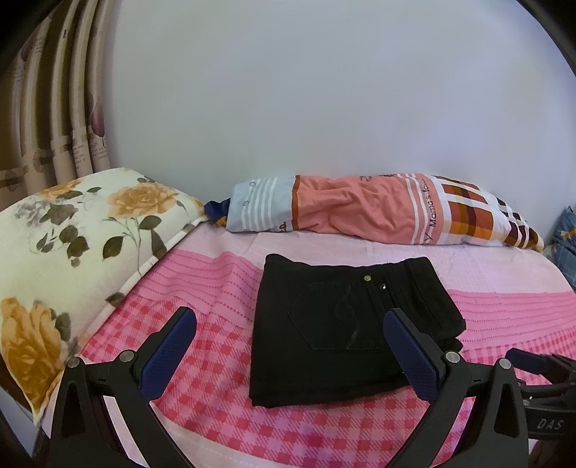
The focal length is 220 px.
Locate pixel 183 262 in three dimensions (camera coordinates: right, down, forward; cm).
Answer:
(-20.7, 3.8, 40.3)

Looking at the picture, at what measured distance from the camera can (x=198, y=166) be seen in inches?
24.61

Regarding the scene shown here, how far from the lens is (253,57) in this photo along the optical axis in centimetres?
43.5

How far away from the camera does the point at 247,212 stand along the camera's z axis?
485 millimetres

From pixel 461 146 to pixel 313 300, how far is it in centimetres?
61.0

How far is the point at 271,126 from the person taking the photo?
53.6 centimetres

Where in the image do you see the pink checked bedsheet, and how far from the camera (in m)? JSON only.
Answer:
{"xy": [216, 378], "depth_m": 0.207}

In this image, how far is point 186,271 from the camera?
1.261 feet

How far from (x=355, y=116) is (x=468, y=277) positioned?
47.0 cm

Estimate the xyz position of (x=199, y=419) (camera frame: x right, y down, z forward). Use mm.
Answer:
(-96, 189, 167)

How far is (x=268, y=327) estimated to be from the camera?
25.4 cm

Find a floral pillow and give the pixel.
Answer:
[79, 252]

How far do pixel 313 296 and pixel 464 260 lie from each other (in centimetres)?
39.8

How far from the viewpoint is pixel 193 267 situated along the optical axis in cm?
39.5

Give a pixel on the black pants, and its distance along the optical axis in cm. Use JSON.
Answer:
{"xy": [346, 324], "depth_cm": 25.5}

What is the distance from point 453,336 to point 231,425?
26.9 cm

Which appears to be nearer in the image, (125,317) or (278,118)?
(125,317)

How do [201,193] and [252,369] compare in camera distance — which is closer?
[252,369]

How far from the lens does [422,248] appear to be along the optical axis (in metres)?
0.445
